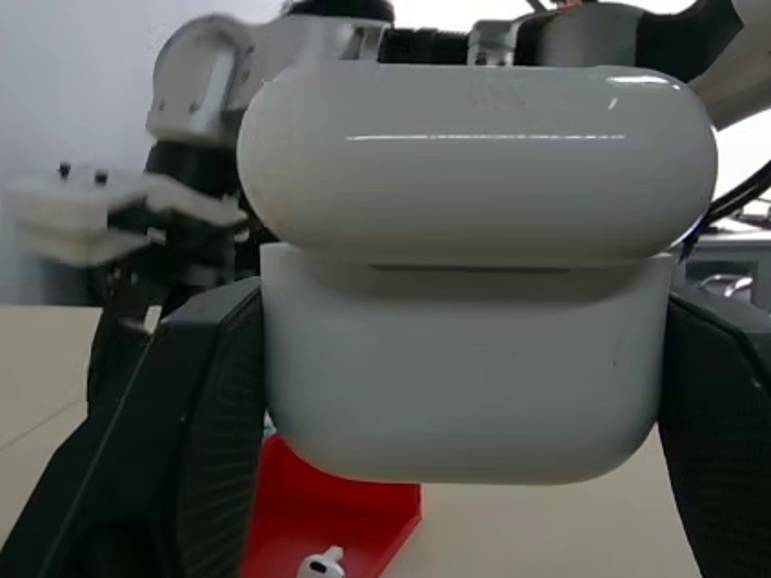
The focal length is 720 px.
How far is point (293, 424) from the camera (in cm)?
8.9
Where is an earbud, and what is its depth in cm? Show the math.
Location: (322, 575)
Opposite edges: (299, 574), (344, 574)
Apparent size = 344 - 299 = 45 px
Actual size ≈ 1.9 cm
Distance = focal length × actual size / apparent size = 720 × 1.9 / 45 = 30.4 cm
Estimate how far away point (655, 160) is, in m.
0.073
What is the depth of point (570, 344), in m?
0.084
